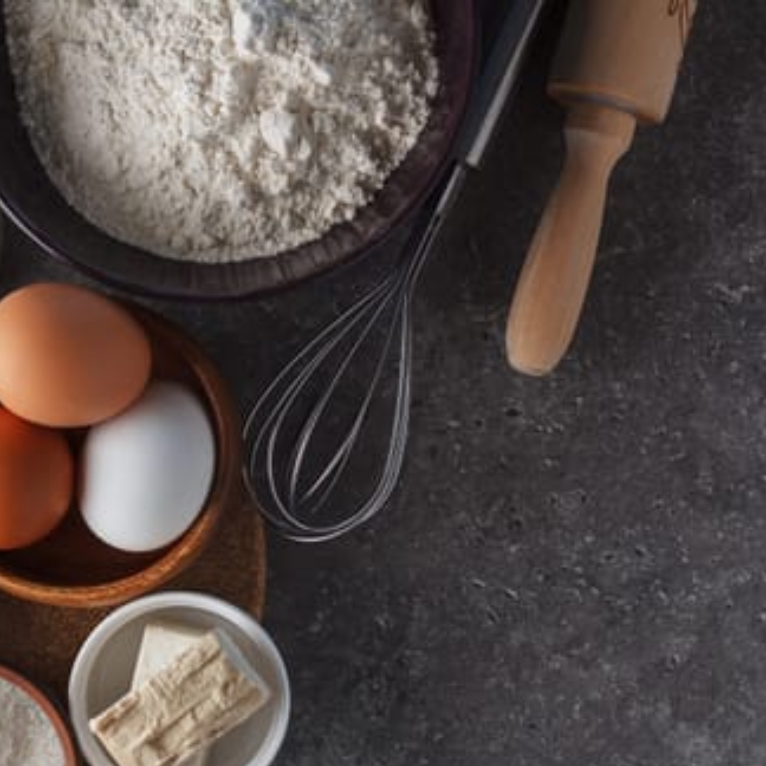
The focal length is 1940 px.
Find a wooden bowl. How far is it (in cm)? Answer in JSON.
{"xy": [72, 540], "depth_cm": 67.1}
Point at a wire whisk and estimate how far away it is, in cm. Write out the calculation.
Position in the image: (325, 369)
Edge pixels: (282, 530), (457, 166)
Apparent size = sqrt((457 - 282)**2 + (530 - 166)**2) = 404 px
True size ~ 14.6 cm
Depth = focal length * true size / apparent size = 1940 * 14.6 / 404 = 70.1 cm
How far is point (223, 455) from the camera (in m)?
0.65
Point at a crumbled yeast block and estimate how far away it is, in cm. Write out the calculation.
Position in the image: (180, 708)
Edge pixels: (112, 755), (247, 663)
Apparent size = sqrt((247 - 112)**2 + (755 - 663)**2) = 163 px
True size ~ 5.4 cm
Depth = focal length * true size / apparent size = 1940 * 5.4 / 163 = 64.3 cm
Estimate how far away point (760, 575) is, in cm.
70.0
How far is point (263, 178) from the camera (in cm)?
61.7
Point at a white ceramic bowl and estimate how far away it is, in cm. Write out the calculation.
Position in the image: (114, 684)
Edge pixels: (93, 630), (268, 764)
Apparent size = sqrt((268 - 93)**2 + (764 - 630)**2) = 220 px
True size ~ 7.5 cm
Depth = focal length * true size / apparent size = 1940 * 7.5 / 220 = 66.1 cm
